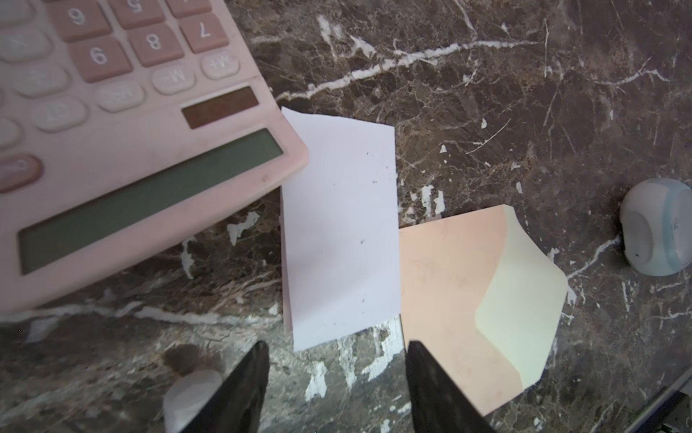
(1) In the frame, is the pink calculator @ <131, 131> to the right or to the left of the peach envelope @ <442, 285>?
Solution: left
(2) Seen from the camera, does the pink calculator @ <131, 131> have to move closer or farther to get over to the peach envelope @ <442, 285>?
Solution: farther
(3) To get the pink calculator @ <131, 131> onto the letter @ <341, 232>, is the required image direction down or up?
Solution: down
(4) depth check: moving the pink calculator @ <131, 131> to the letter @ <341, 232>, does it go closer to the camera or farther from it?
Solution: farther
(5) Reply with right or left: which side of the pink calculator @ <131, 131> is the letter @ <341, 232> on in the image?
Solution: right
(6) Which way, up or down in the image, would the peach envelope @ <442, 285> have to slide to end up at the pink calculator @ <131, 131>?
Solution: up
